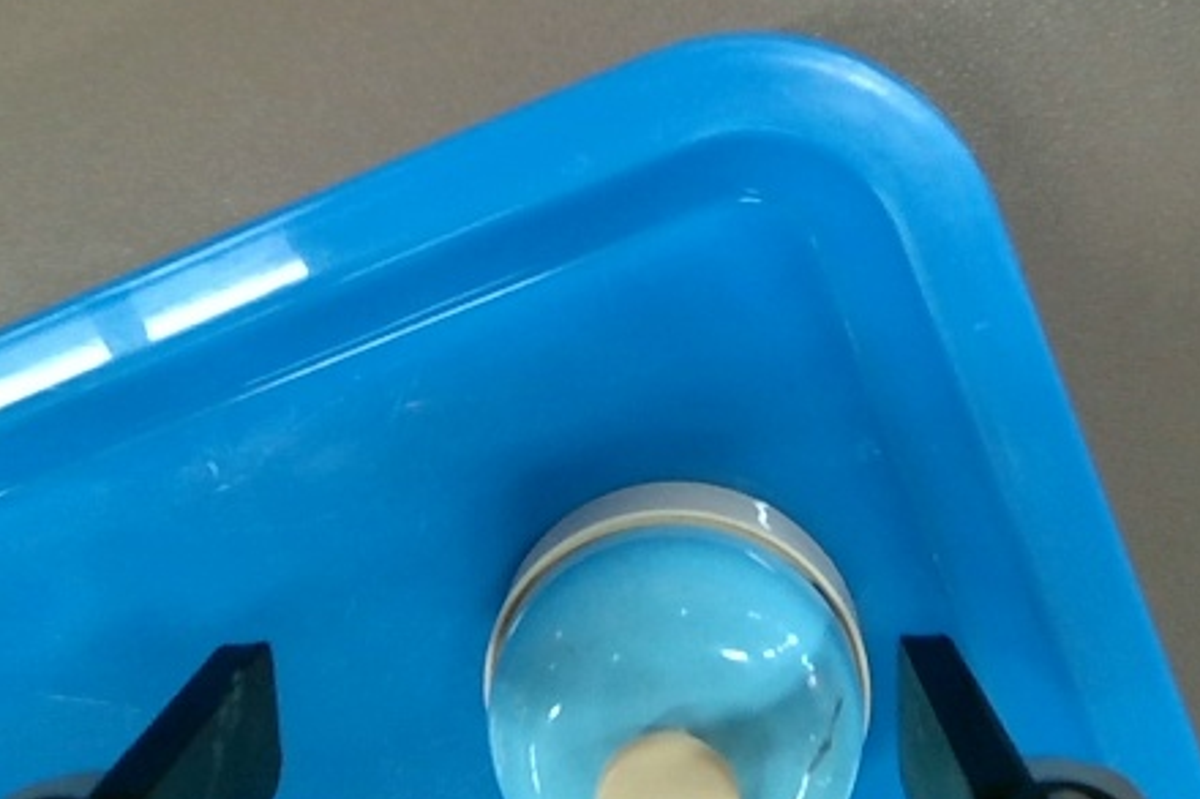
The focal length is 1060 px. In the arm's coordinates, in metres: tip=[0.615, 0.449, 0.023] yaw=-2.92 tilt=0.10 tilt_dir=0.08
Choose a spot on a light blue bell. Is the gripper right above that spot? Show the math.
Light blue bell: pixel (677, 680)
Going straight down, the gripper lands at: (585, 658)
Gap right in the image ≈ 0.015 m
Gap up in the image ≈ 0.004 m
Image right, in the arm's axes = (cos(yaw), sin(yaw)) = (cos(-2.92), sin(-2.92)) = (-0.976, -0.220)
Image up, in the arm's axes = (-sin(yaw), cos(yaw)) = (0.220, -0.976)
Move = gap right × image right + gap up × image up = 0.015 × (-0.976, -0.220) + 0.004 × (0.220, -0.976) = (-0.014, -0.007) m
New position = tip + move = (0.615, 0.449) + (-0.014, -0.007) = (0.601, 0.442) m
Distance to move = √((-0.014)² + (-0.007)²) = 0.016 m
Lined up (within 0.02 m)? 0.016 < 0.02, so yes
